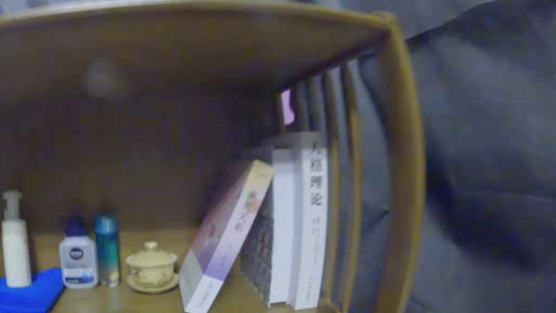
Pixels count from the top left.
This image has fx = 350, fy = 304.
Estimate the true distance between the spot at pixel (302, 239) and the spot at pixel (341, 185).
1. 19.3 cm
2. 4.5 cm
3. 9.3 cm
3. 9.3 cm
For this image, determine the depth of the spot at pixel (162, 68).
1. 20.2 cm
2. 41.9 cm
2. 41.9 cm
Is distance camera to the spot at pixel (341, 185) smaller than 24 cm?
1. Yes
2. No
2. No
